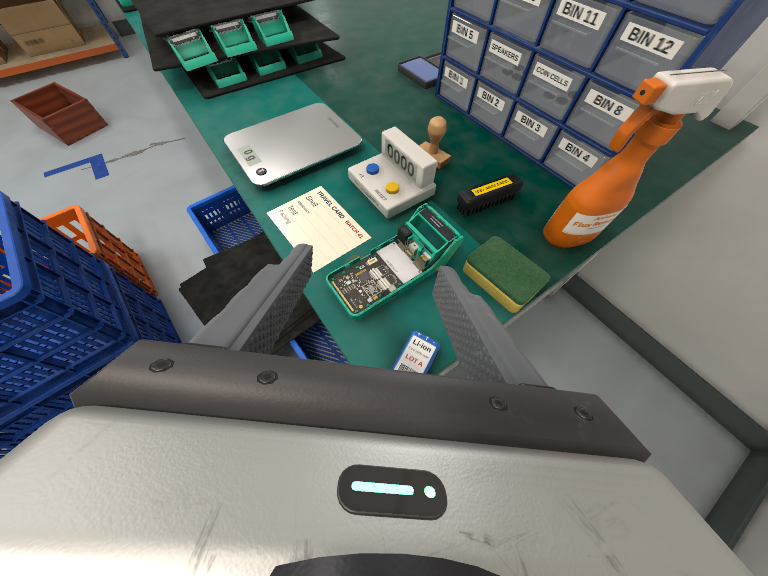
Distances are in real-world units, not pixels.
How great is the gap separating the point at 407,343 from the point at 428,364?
34 mm

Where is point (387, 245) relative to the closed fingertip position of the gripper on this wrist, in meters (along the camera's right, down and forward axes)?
(0.012, -0.050, 0.215)

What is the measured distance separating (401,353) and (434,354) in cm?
3.9

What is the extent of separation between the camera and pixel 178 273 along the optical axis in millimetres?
1300

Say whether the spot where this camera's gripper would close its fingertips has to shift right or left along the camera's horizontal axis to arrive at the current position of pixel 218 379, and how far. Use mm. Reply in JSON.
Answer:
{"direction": "left", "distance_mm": 32}

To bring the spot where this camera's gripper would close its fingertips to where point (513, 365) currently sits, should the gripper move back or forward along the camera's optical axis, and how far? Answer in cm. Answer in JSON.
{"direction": "back", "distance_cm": 9.9}

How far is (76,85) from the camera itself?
2.10 m

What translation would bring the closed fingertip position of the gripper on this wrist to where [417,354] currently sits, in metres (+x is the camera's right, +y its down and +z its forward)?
(0.046, 0.091, 0.131)

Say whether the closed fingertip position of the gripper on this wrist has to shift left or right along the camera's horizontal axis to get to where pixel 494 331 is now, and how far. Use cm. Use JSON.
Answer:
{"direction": "right", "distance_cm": 5.7}

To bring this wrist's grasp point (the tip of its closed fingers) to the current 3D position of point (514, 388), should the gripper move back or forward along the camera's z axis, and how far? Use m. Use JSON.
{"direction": "back", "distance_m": 0.127}

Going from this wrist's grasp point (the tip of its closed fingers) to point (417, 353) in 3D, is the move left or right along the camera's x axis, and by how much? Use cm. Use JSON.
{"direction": "right", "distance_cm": 4.6}

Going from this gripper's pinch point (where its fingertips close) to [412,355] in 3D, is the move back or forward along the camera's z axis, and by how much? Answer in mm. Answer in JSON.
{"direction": "forward", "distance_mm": 130}

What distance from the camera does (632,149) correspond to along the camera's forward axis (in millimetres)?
321

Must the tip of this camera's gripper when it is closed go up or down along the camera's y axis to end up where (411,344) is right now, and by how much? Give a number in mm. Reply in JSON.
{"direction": "down", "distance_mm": 80}

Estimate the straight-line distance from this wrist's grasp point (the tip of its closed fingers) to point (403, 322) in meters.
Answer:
0.18

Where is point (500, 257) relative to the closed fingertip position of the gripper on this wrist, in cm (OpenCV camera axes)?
(16.5, -2.9, 18.4)

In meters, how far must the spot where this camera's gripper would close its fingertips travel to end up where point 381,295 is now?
0.18

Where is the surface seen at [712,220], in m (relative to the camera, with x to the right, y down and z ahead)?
(0.871, -0.179, 0.762)

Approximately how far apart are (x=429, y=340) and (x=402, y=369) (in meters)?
0.05

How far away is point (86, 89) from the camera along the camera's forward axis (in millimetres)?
2069
